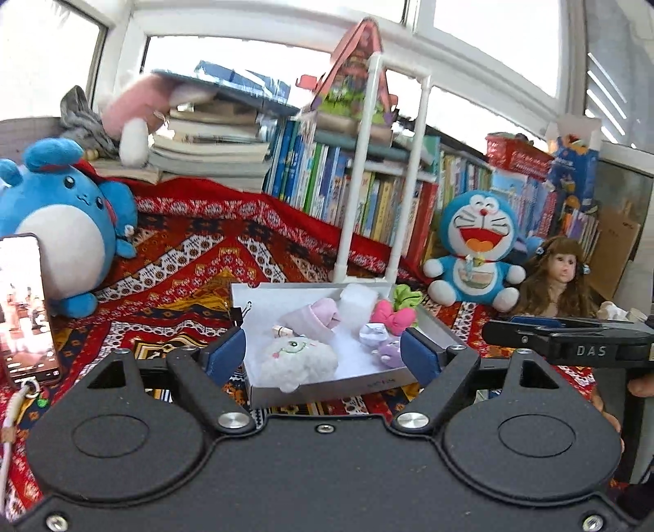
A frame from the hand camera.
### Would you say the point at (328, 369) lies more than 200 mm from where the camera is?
yes

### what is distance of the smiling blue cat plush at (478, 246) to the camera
approximately 554 mm

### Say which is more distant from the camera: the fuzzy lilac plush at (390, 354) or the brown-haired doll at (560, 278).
the brown-haired doll

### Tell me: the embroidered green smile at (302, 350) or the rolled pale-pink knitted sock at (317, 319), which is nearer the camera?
the embroidered green smile

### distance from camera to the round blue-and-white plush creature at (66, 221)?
approximately 267 mm

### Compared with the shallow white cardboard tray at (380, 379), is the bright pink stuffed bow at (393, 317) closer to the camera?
no

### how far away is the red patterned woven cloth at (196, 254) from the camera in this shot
approximately 465 mm

